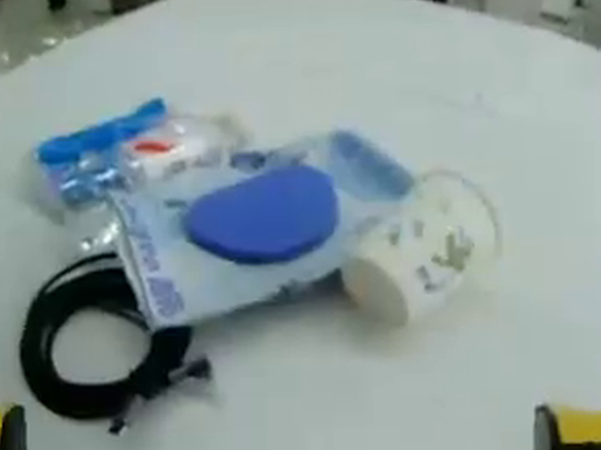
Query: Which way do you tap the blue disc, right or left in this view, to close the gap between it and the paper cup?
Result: right
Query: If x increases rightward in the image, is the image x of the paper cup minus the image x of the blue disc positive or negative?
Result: positive
